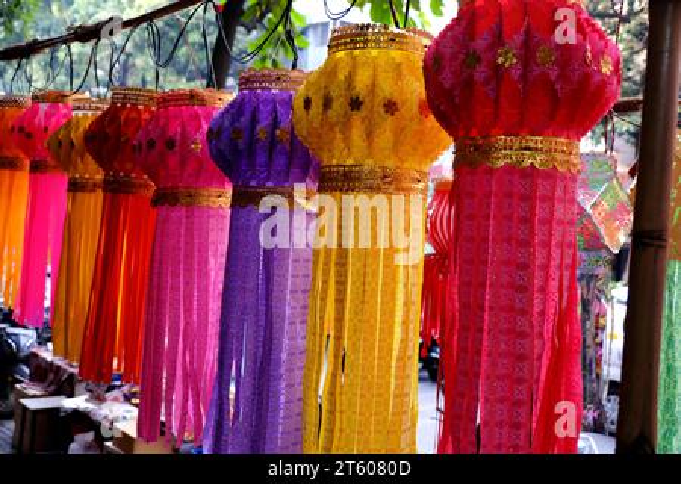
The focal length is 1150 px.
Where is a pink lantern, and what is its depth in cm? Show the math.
Location: (43, 203)
Edge pixels: (37, 324), (49, 91)
Apparent size = sqrt((49 - 37)^2 + (324 - 91)^2) = 233 px
Actual size: about 65.4 cm
Distance = focal length * actual size / apparent size = 1150 * 65.4 / 233 = 322.8 cm
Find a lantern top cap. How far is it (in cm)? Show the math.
Location: (379, 38)
Edge pixels: (332, 38), (432, 40)
Apparent size = sqrt((432 - 332)^2 + (40 - 38)^2) = 100 px
Actual size: about 17.1 cm
Distance = focal length * actual size / apparent size = 1150 * 17.1 / 100 = 196.7 cm
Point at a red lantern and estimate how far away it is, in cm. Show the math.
Location: (118, 239)
Edge pixels: (106, 381), (127, 88)
Apparent size = sqrt((127 - 106)^2 + (381 - 88)^2) = 294 px
Actual size: about 68.3 cm
Distance = focal length * actual size / apparent size = 1150 * 68.3 / 294 = 267.2 cm
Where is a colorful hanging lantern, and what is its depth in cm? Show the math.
Location: (388, 248)
Edge pixels: (360, 451), (373, 27)
Apparent size = sqrt((373 - 360)^2 + (451 - 27)^2) = 424 px
Actual size: about 73.5 cm
Distance = focal length * actual size / apparent size = 1150 * 73.5 / 424 = 199.4 cm
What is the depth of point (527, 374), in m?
1.827
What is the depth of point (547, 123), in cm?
181.0
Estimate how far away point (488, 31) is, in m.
1.792
